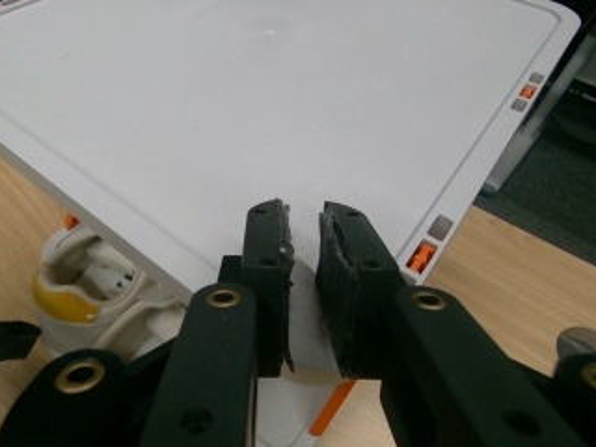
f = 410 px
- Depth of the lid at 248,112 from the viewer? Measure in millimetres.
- About 159 mm
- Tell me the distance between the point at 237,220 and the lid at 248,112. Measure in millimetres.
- About 56 mm
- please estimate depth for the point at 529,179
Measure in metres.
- About 1.389 m
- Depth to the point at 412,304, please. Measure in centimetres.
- About 6.9 cm
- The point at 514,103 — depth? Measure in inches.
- About 6.9 in
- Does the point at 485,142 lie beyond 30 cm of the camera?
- No
